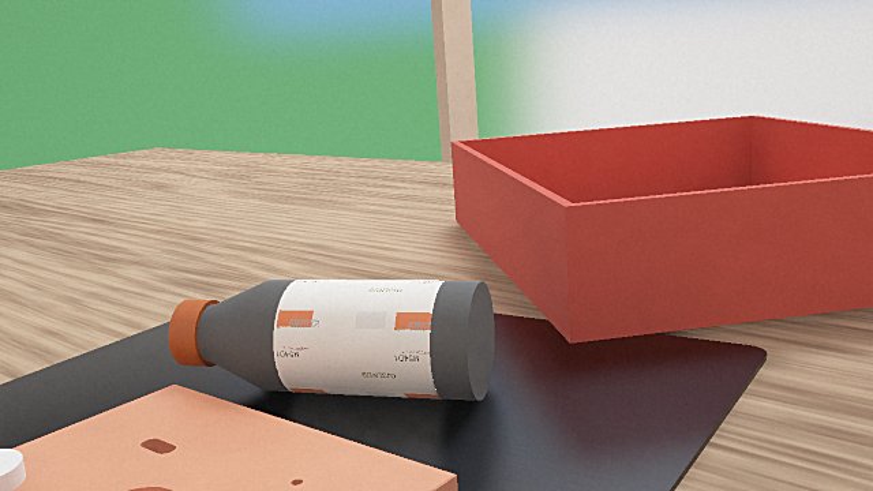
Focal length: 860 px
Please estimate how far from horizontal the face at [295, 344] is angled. 79 deg.
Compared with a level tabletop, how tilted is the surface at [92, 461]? 0 deg.
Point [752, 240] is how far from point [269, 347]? 23 cm.
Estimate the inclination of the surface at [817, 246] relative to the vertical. 0 deg.
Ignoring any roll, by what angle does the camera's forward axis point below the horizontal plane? 13 deg.
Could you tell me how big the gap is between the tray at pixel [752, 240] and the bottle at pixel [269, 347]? 5 cm.
